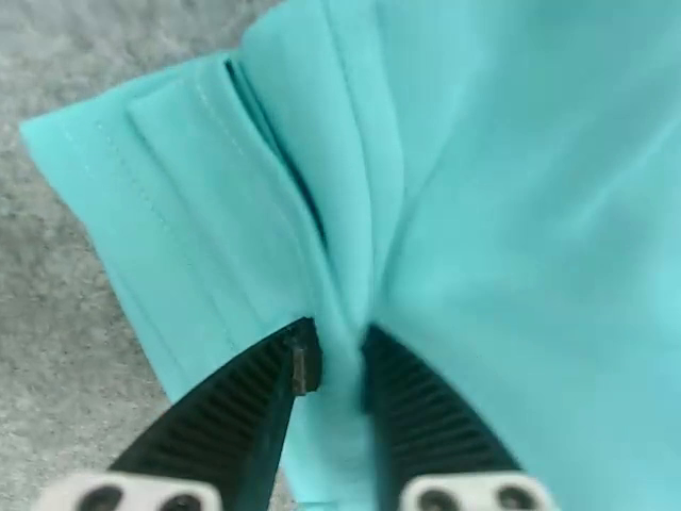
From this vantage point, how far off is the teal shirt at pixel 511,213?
0.12 meters
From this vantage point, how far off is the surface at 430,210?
0.12 meters
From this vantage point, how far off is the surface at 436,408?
0.10 meters
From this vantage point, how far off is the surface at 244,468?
0.08 meters
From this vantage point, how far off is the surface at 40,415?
0.16 meters
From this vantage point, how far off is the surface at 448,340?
0.14 meters
